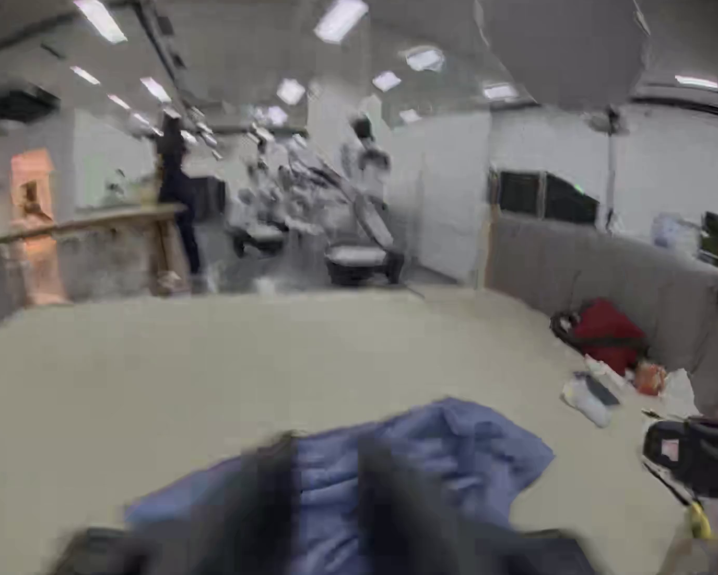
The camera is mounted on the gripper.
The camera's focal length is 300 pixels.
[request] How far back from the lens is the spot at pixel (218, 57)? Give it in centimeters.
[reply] 534
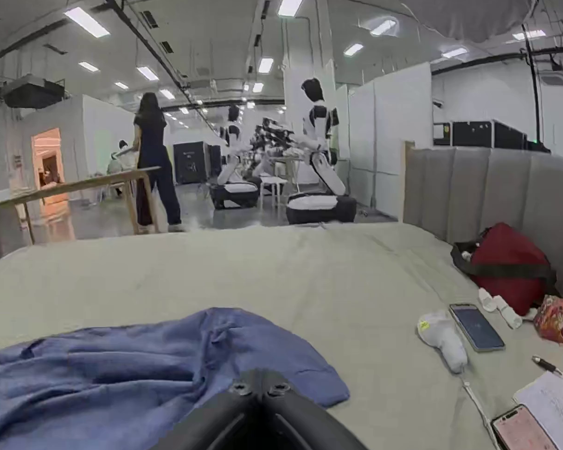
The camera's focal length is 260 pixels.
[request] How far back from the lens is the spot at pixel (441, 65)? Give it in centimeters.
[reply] 617
